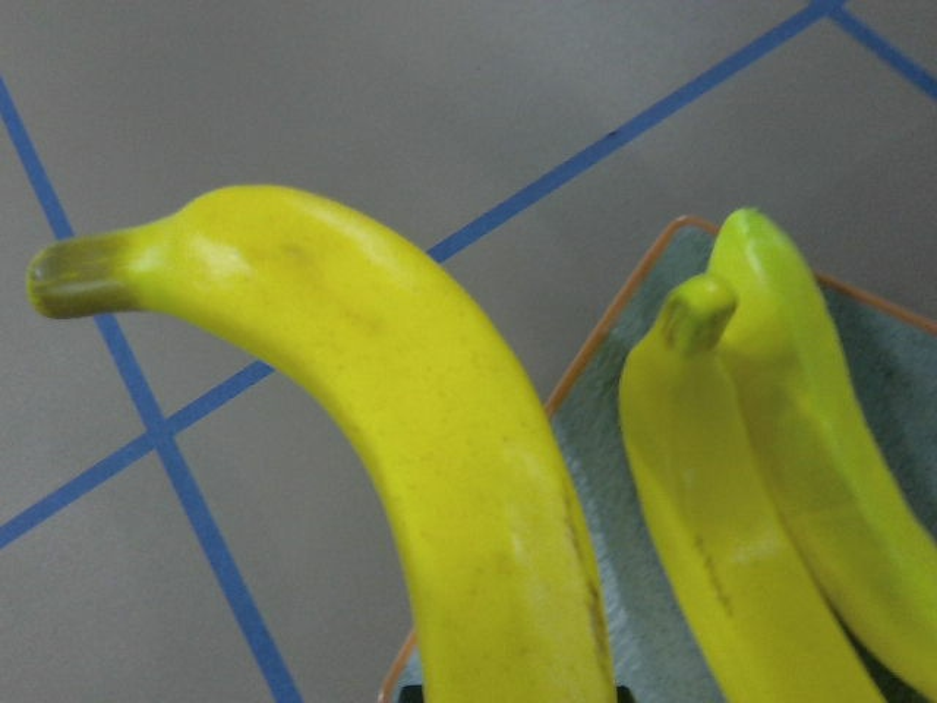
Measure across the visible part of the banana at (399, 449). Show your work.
Physical size ≈ 12.3 cm
Endpoints: (168, 217), (611, 662)
Apparent size = √((611 − 168)² + (662 − 217)²) = 628 px
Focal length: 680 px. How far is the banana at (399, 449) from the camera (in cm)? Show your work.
Depth = focal length × physical size ÷ apparent size = 680 × 12.3 ÷ 628 = 13.3 cm
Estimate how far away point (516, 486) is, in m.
0.114
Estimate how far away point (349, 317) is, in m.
0.126
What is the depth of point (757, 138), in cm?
33.0
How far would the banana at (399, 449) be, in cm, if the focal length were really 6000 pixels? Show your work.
Depth = focal length × physical size ÷ apparent size = 6000 × 12.3 ÷ 628 = 117.5 cm
